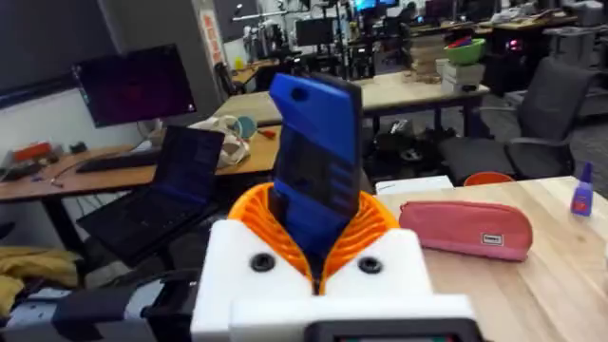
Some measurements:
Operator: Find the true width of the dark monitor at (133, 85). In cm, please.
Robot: 32.4 cm
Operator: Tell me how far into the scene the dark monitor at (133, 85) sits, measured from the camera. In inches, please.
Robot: 64.8 in
